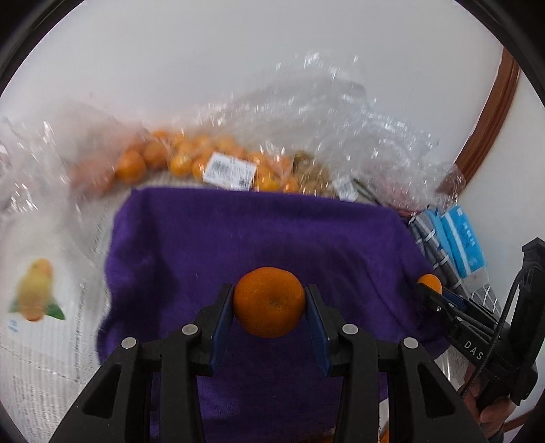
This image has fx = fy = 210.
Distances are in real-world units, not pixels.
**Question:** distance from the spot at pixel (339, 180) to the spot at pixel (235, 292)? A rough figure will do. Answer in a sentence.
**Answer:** The vector from the spot at pixel (339, 180) to the spot at pixel (235, 292) has a length of 223 mm.

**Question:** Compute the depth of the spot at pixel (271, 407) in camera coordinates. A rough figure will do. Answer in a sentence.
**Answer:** Looking through the camera, the spot at pixel (271, 407) is about 114 mm away.

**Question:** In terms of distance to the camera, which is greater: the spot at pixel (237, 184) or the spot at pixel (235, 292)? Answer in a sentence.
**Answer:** Depth comparison of the spot at pixel (237, 184) and the spot at pixel (235, 292): the farther is the spot at pixel (237, 184).

